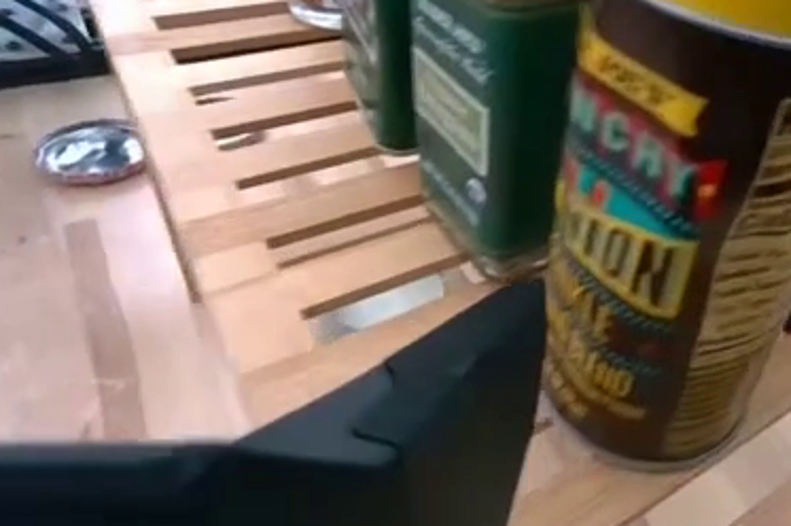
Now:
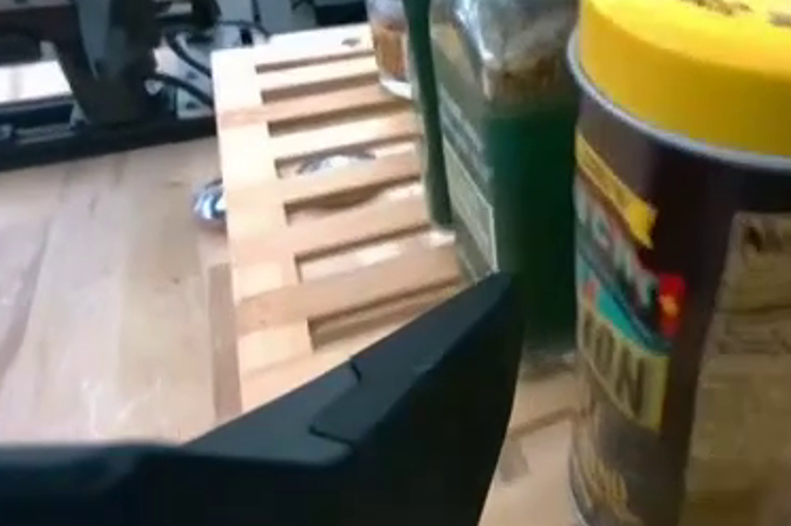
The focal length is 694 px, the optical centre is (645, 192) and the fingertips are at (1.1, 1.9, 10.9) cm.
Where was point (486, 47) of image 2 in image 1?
out of view
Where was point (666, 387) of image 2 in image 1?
[690, 273]
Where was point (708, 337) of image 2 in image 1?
[735, 220]
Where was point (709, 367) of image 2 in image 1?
[728, 250]
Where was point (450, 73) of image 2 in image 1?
out of view
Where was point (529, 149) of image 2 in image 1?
[528, 54]
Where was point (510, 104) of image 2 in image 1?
[514, 6]
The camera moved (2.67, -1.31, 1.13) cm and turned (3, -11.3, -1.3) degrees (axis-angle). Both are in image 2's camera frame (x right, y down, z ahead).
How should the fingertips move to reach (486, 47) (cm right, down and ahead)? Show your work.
Same point in image 1: out of view, so can't triangulate
Depth ≈ 12.6 cm
Right of the camera = (x - centre x) × depth / focal length = (486 - 645) × 12.6 / 694 = -2.9 cm
Down from the camera = (y - centre y) × depth / focal length = (47 - 192) × 12.6 / 694 = -2.6 cm
From the fingertips = (right, down, depth) - fingertips = (-2.9, -2.6, 12.6) - (1.1, 1.9, 10.9) = (-4.0, -4.5, 1.7) cm
Would the fingertips close on that exact spot? no
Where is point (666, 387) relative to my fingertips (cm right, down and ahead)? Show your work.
Same point in image 1: (690, 273)
Lens distortion: small
With the camera's turn undone = (690, 273) rotated by (-3, 11.3, 1.3) degrees = (830, 316)
Shift in x = 830 - 666 = 164 px
Pixels from centre = 830 - 645 = 185 px
Depth = (focal length × move right - pixels from centre × move ahead) / shift = (694 × 2.67 - 185 × 1.13) / 164 = (1852.98 - 209.05) / 164 = 1643.93 / 164 = 10.0 cm
Right of the camera = (x - centre x) × depth / focal length = (666 - 645) × 10.0 / 694 = 0.3 cm
Down from the camera = (y - centre y) × depth / focal length = (387 - 192) × 10.0 / 694 = 2.8 cm
From the fingertips = (right, down, depth) - fingertips = (0.3, 2.8, 10.0) - (1.1, 1.9, 10.9) = (-0.8, 0.9, -0.9) cm
Would the fingertips close on that exact spot? yes
